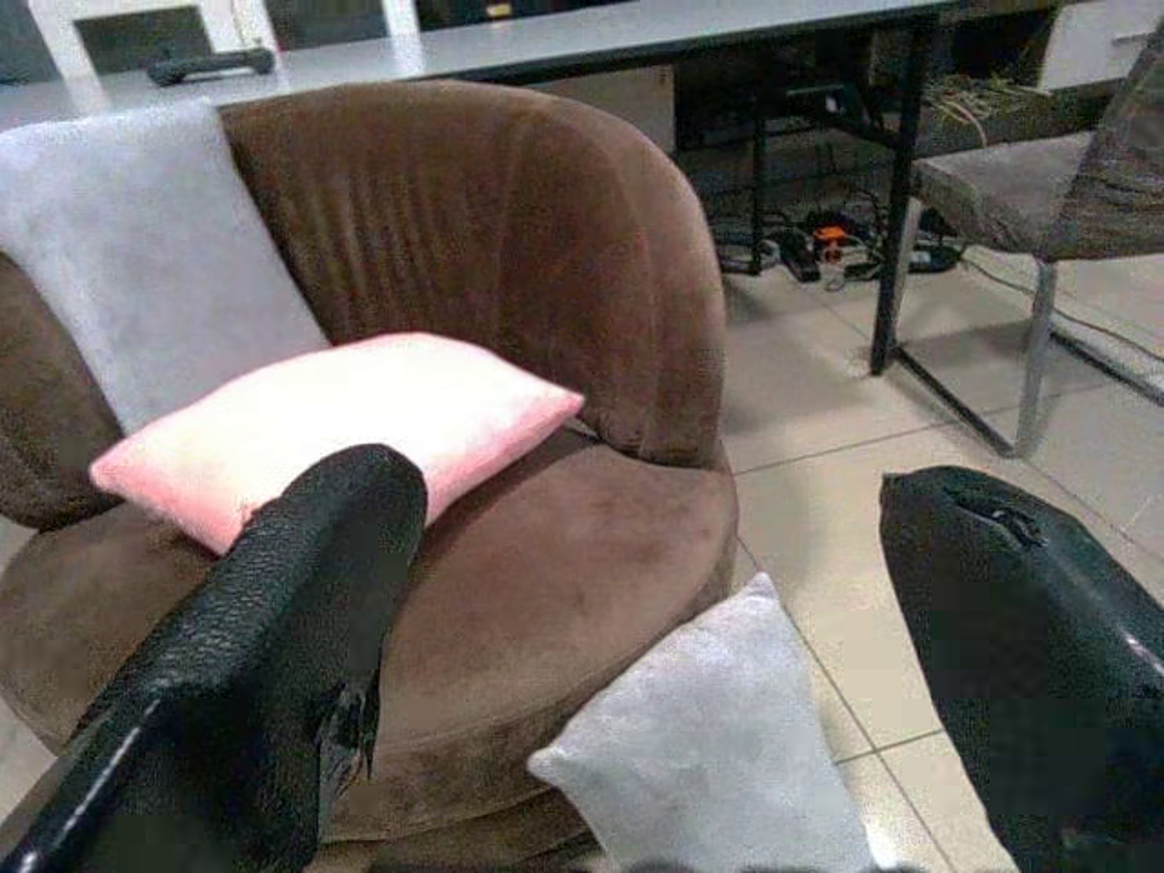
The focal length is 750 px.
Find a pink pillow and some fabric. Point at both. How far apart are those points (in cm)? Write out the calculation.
Pink pillow: pixel (455, 408), depth ~ 73.7 cm
Fabric: pixel (135, 231), depth ~ 76.1 cm
Offset across the image ~ 37.6 cm
Depth offset = 76.1 - 73.7 = 2.4 cm
Total distance = sqrt(offset across the image**2 + depth offset**2) = sqrt(37.6**2 + 2.4**2) = 37.7 cm
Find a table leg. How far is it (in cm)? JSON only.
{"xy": [923, 31], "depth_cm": 124.3}
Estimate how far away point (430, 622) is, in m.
0.636
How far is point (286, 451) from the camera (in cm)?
65.3
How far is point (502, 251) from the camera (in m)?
0.903
